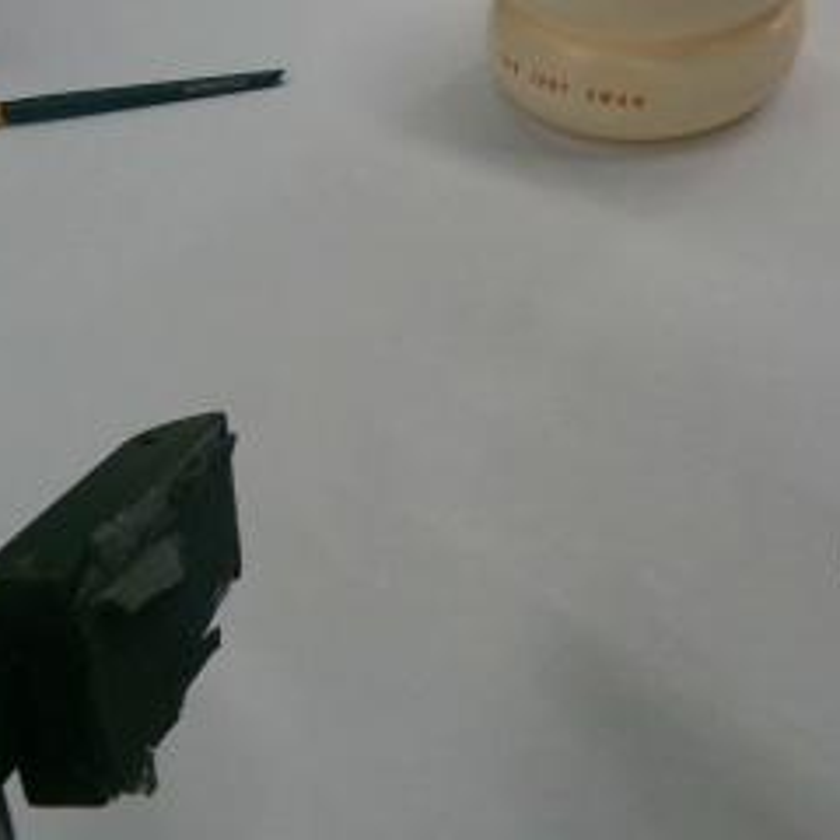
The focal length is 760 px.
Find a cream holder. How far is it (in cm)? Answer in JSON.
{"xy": [624, 68], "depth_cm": 21.9}
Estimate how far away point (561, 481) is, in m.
0.174
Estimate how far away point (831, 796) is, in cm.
13.3
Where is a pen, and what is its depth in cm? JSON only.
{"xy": [78, 103], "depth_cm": 28.7}
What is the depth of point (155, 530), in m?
0.076
